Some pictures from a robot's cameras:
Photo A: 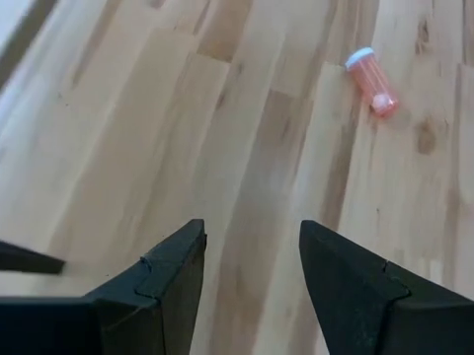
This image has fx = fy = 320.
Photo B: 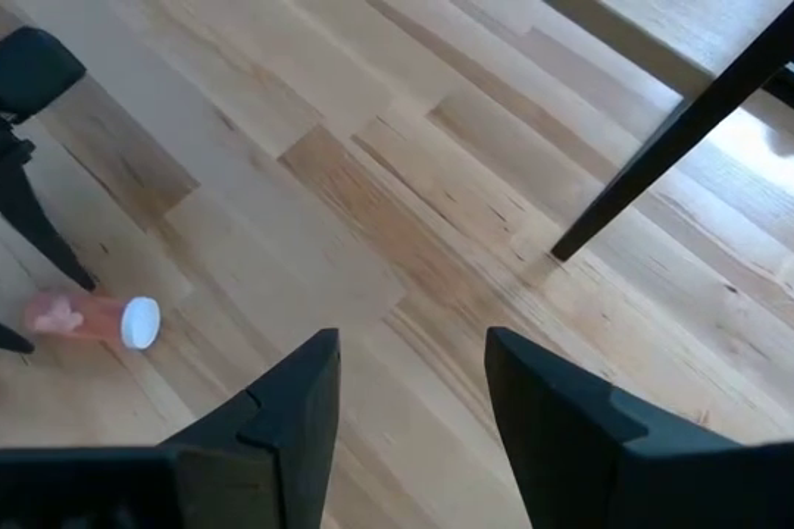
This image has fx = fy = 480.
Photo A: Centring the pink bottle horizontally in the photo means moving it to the left.
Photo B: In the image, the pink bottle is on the left.
